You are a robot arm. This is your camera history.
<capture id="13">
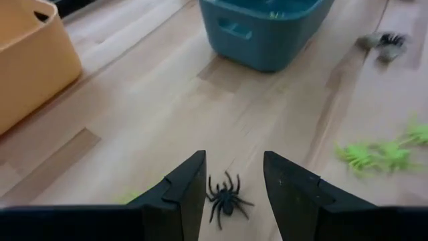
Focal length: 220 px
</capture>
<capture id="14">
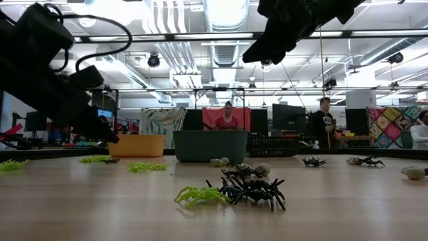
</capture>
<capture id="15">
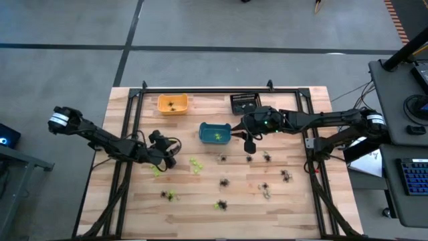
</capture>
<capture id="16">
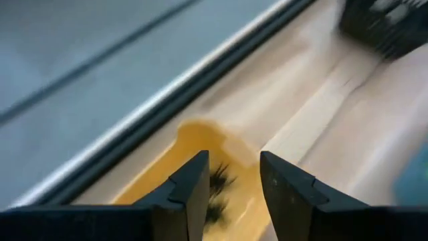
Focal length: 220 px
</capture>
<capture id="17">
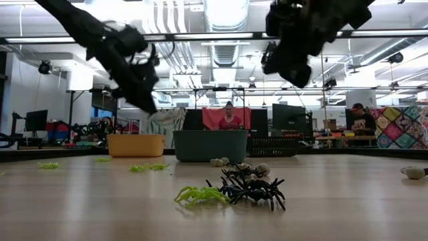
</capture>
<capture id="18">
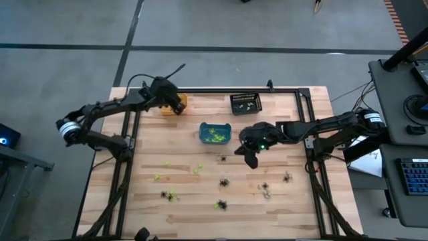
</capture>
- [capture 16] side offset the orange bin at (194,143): left 3 cm
